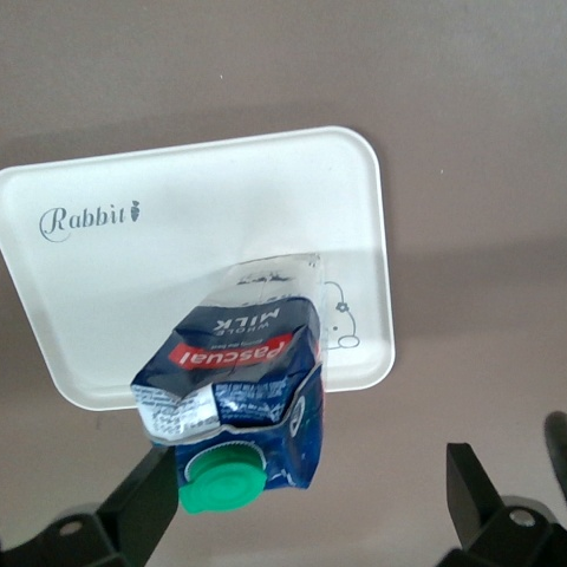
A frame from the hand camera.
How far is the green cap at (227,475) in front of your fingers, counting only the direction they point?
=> ~0.5 in
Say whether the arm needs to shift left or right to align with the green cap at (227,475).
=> left
